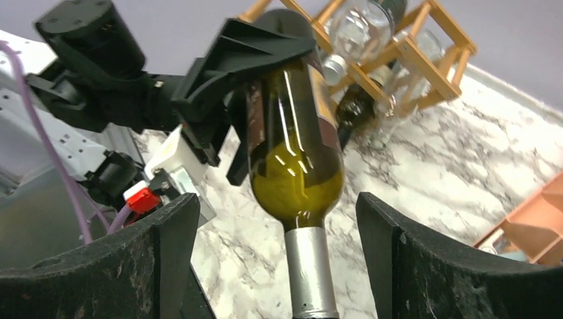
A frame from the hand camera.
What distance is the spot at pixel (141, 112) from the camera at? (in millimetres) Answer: approximately 317 millimetres
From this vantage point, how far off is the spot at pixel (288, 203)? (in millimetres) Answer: approximately 224 millimetres
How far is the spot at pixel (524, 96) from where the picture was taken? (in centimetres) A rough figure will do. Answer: approximately 65 centimetres
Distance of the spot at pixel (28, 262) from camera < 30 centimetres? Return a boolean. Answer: false
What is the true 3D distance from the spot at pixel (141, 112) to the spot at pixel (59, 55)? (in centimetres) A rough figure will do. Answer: approximately 8 centimetres
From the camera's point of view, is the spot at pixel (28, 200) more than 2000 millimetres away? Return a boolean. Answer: false
